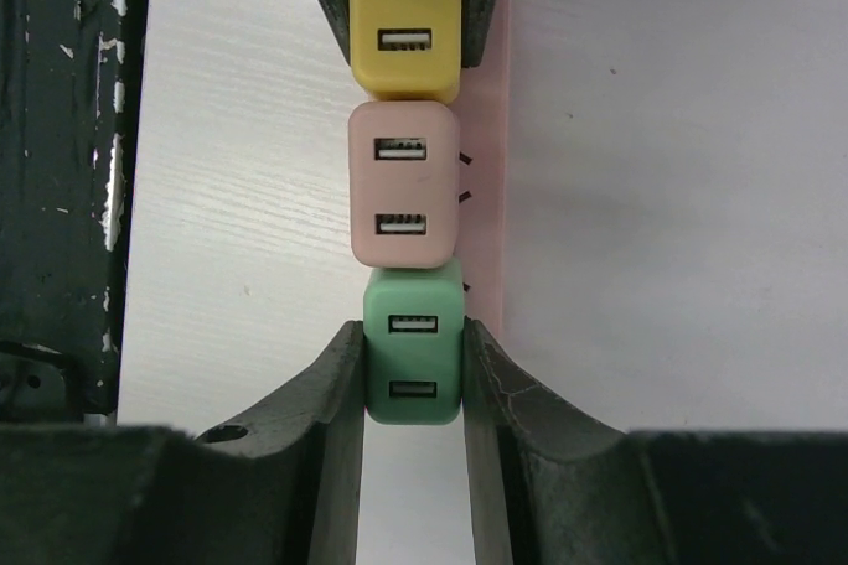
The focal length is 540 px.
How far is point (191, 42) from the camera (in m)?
0.199
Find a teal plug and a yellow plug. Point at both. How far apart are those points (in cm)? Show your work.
Teal plug: pixel (413, 297), depth ~ 13.3 cm
Yellow plug: pixel (406, 1), depth ~ 11.9 cm
Offset across the image ~ 6.7 cm
Depth offset = 13.3 - 11.9 = 1.4 cm
Straight-line distance = sqrt(offset across the image**2 + depth offset**2) = sqrt(6.7**2 + 1.4**2) = 6.8 cm
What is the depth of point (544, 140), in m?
0.195
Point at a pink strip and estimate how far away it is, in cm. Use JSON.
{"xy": [479, 105], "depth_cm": 19.0}
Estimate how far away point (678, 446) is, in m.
0.034
